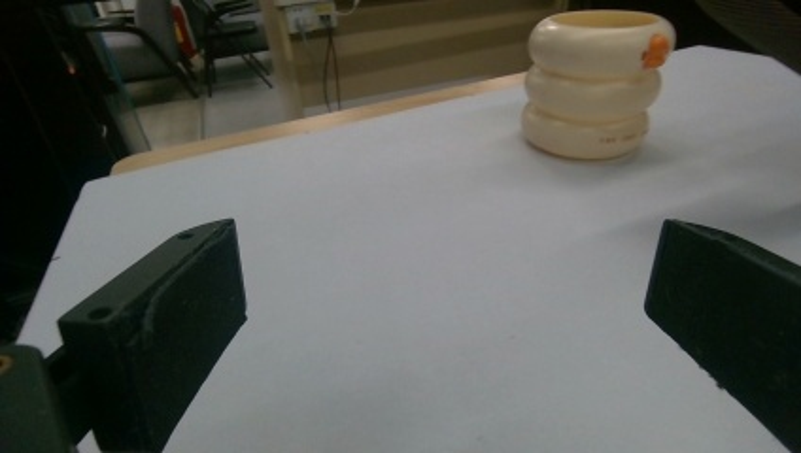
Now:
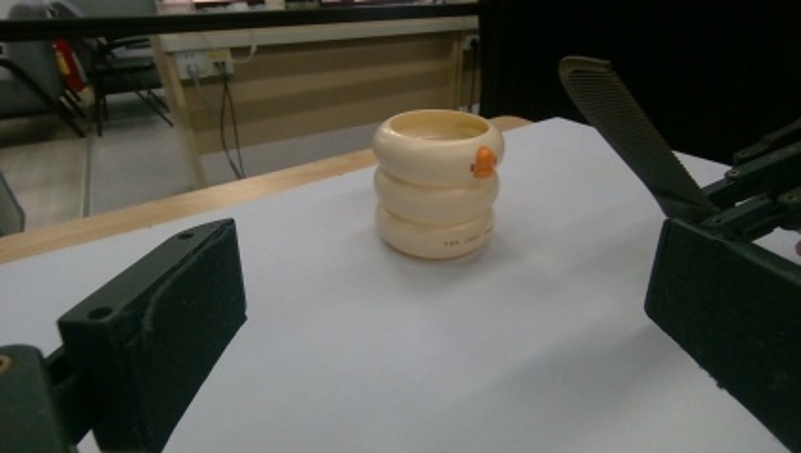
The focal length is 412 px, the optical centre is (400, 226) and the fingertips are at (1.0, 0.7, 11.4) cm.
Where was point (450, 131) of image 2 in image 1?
[617, 23]
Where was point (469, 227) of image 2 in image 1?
[627, 125]
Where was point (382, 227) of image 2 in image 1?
[529, 131]
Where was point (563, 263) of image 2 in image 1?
[728, 165]
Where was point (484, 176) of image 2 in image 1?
[654, 66]
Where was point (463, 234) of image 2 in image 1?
[621, 132]
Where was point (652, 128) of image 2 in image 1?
out of view
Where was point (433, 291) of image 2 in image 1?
[584, 185]
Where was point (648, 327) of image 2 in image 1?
out of view
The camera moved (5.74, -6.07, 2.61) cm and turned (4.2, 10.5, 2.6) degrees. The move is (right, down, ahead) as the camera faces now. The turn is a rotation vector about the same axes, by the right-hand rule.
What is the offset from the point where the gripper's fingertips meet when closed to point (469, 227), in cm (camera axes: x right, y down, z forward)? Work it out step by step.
Same point in image 1: (627, 125)
Lens distortion: small
Corrected for the turn = (627, 125) rotated by (-4.2, -10.5, -2.6) degrees = (531, 155)
Disparity in y = 155 - 227 = -72 px
Pixels from centre = 155 - 226 = -71 px
Depth = (focal length * move down - pixels from centre * move ahead) / disparity = (412 * (-6.07) - (-71) * 2.61) / (-72) = (-2500.84 - (-185.31)) / (-72) = -2315.53 / (-72) = 32.2 cm
Right of the camera = (x - centre x) * depth / focal length = (469 - 400) * 32.2 / 412 = 5.4 cm
Down from the camera = (y - centre y) * depth / focal length = (227 - 226) * 32.2 / 412 = 0.1 cm
From the fingertips = (right, down, depth) - fingertips = (5.4, 0.1, 32.2) - (1.0, 0.7, 11.4) = (4.4, -0.6, 20.8) cm
Between the fingers? no
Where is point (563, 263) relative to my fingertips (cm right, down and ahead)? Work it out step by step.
Same point in image 1: (728, 165)
Lens distortion: small
Corrected for the turn = (728, 165) rotated by (-4.2, -10.5, -2.6) degrees = (615, 189)
Disparity in y = 189 - 263 = -74 px
Pixels from centre = 189 - 226 = -37 px
Depth = (focal length * move down - pixels from centre * move ahead) / disparity = (412 * (-6.07) - (-37) * 2.61) / (-74) = (-2500.84 - (-96.57)) / (-74) = -2404.27 / (-74) = 32.5 cm
Right of the camera = (x - centre x) * depth / focal length = (563 - 400) * 32.5 / 412 = 12.9 cm
Down from the camera = (y - centre y) * depth / focal length = (263 - 226) * 32.5 / 412 = 2.9 cm
From the fingertips = (right, down, depth) - fingertips = (12.9, 2.9, 32.5) - (1.0, 0.7, 11.4) = (11.9, 2.2, 21.1) cm
Between the fingers? no
